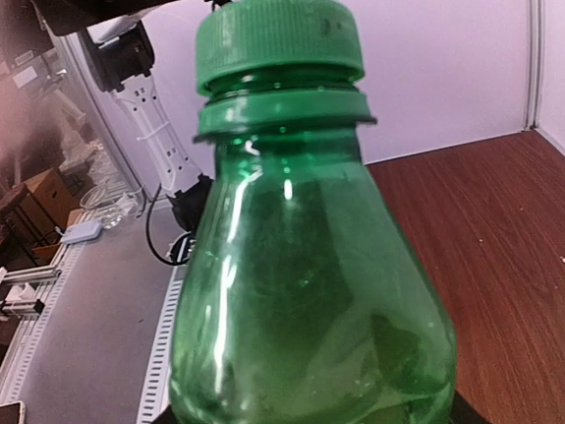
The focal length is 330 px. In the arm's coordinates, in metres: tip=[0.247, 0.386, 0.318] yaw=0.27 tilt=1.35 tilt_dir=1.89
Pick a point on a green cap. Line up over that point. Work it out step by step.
Green cap: pixel (278, 29)
Going straight down, the gripper lands at: (317, 375)
Offset right in the image ≈ 0.012 m (measured in the arm's xy plane; from this camera angle, the point appears left of the landing spot)
Offset up in the image ≈ 0.010 m
Image right, in the arm's axes = (cos(yaw), sin(yaw)) = (cos(0.27), sin(0.27)) = (0.964, 0.267)
Image up, in the arm's axes = (-sin(yaw), cos(yaw)) = (-0.267, 0.964)
Move = offset right × image right + offset up × image up = 0.012 × (0.964, 0.267) + 0.010 × (-0.267, 0.964) = (0.009, 0.013) m
Target = tip + move = (0.247, 0.386) + (0.009, 0.013) = (0.256, 0.399) m
Distance to move = √(0.009² + 0.013²) = 0.016 m
Lined up already (within 0.02 m)? 0.016 < 0.02, so yes
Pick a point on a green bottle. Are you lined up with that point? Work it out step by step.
Green bottle: pixel (312, 327)
Going straight down, the gripper lands at: (317, 375)
Offset right in the image ≈ 0.011 m
Offset up in the image ≈ -0.017 m (measured in the arm's xy plane; from this camera angle, the point appears above the landing spot)
Image right, in the arm's axes = (cos(yaw), sin(yaw)) = (cos(0.27), sin(0.27)) = (0.964, 0.267)
Image up, in the arm's axes = (-sin(yaw), cos(yaw)) = (-0.267, 0.964)
Move = offset right × image right + offset up × image up = 0.011 × (0.964, 0.267) + (-0.017) × (-0.267, 0.964) = (0.015, -0.013) m
Target = tip + move = (0.247, 0.386) + (0.015, -0.013) = (0.262, 0.373) m
Distance to move = √(0.015² + (-0.013)²) = 0.01985 m
Lined up (within 0.02 m)? 0.01985 < 0.02, so yes
